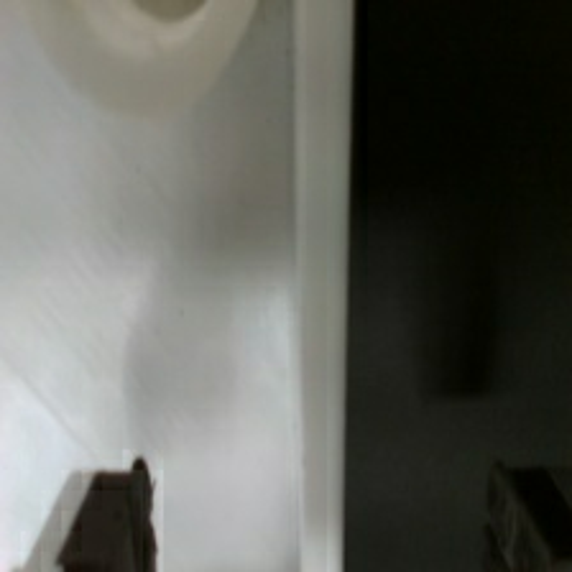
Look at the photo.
From where the picture was taken, the point at (190, 443) is about 11.4 cm away.
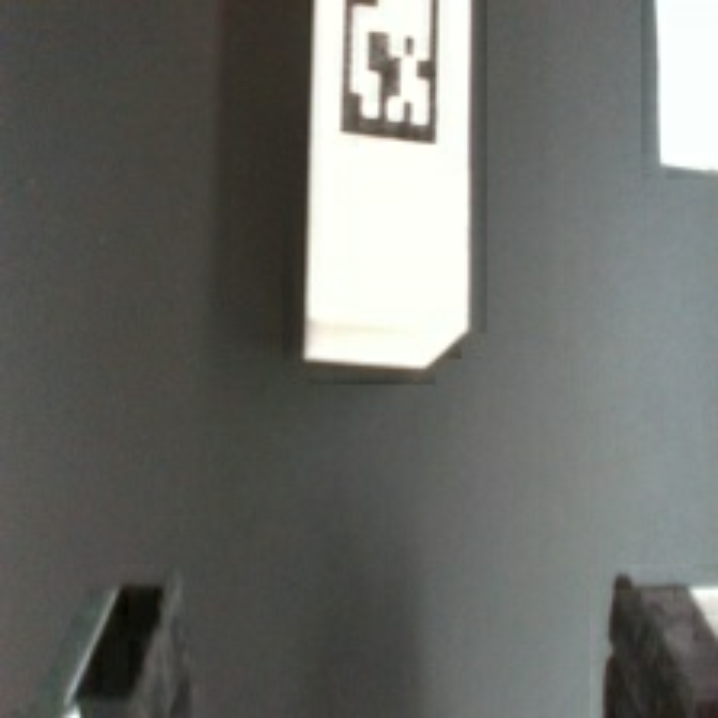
From where the picture was taken, the point at (395, 322) is about 9.5 cm away.
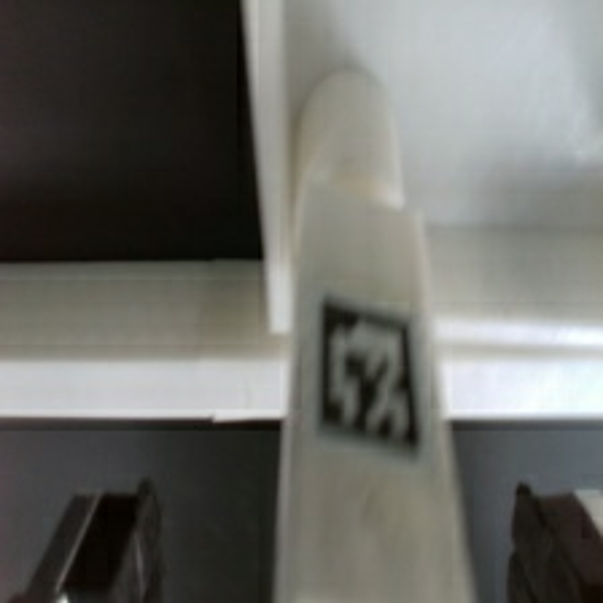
From where the picture was taken, the point at (553, 469) is about 23.0 cm away.
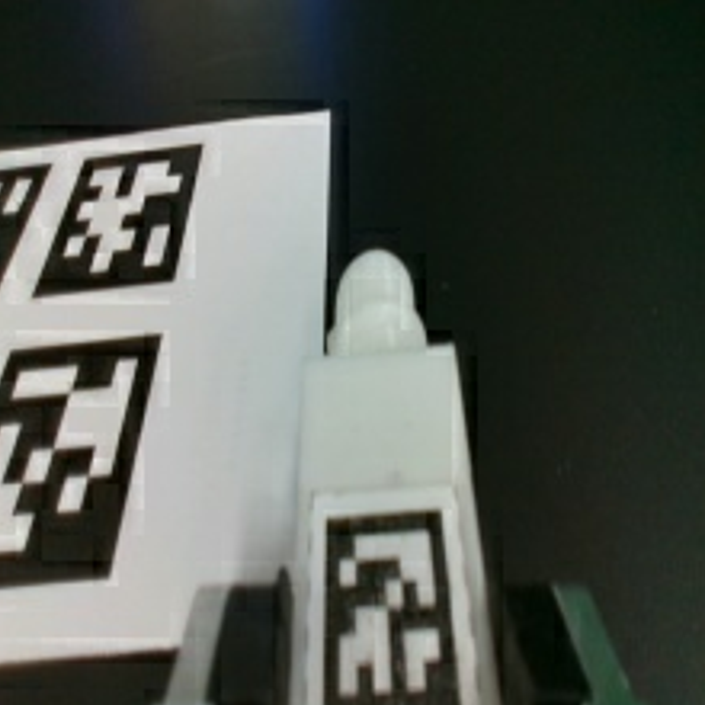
From where the picture was taken, the point at (674, 620) is about 10.5 cm away.
